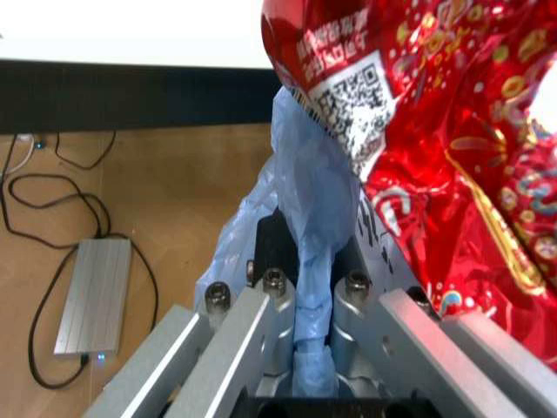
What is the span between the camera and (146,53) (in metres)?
0.132

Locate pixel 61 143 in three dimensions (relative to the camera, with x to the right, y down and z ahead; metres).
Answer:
(-0.771, -0.180, 1.004)

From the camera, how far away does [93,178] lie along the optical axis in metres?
0.976

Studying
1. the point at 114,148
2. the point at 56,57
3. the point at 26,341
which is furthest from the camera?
the point at 114,148

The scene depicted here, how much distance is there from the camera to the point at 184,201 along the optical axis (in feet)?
3.366

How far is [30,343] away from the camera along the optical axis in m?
0.714

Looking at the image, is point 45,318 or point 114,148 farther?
point 114,148

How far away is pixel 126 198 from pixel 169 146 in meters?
0.238

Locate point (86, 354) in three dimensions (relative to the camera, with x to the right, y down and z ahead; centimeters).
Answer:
(-48.5, 27.8, 71.5)

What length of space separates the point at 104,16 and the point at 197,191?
0.947 m

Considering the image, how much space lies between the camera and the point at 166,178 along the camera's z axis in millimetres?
1053

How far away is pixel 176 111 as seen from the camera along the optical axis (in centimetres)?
14.6

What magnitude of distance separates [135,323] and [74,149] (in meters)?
0.565

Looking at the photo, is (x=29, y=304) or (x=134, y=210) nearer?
(x=29, y=304)

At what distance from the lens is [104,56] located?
0.125 meters

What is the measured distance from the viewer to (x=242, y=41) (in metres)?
0.159

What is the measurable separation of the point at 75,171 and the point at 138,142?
0.748ft
